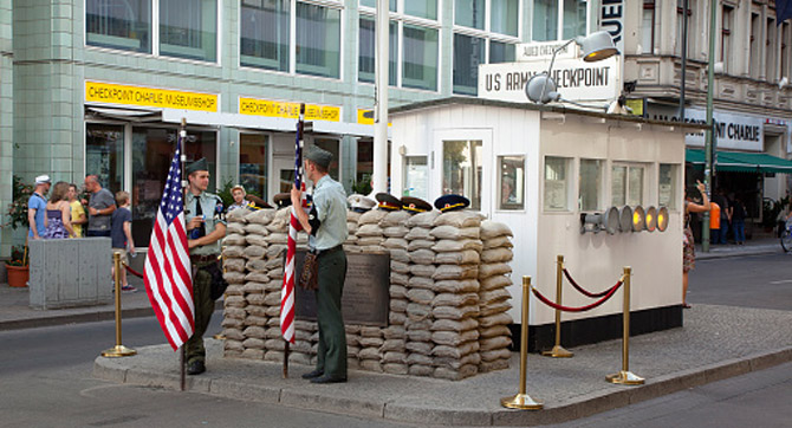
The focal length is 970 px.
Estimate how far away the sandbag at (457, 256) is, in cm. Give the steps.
Opposite edges: (435, 258), (479, 256)
Physical span ≈ 39.2 cm
Span in pixels = √((479 - 435)² + (258 - 256)²) = 44 px
Distance = focal length · physical span / span in pixels = 970 · 39.2 / 44 = 864.2 cm
